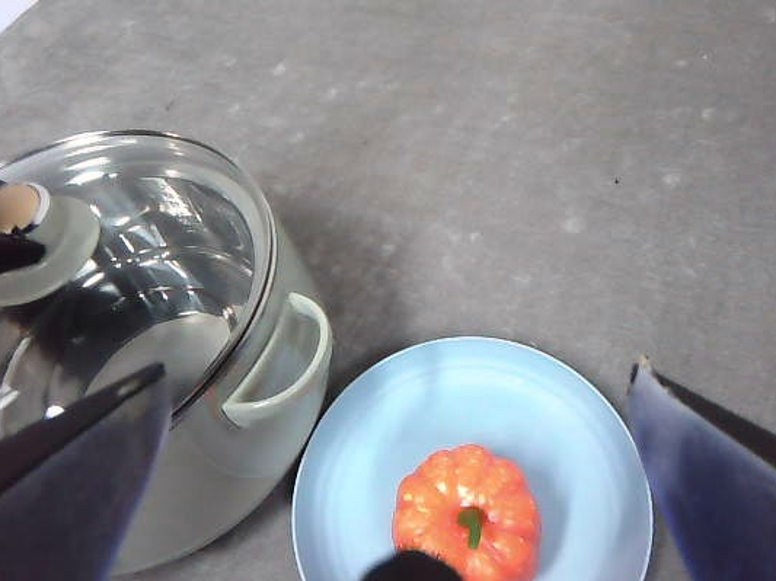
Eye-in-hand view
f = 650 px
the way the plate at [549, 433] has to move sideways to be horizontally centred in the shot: left.
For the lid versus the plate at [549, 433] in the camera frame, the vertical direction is up.
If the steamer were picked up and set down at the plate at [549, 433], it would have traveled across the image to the right.
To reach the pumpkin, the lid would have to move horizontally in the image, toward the right.
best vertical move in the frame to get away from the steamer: up
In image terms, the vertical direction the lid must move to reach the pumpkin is down.
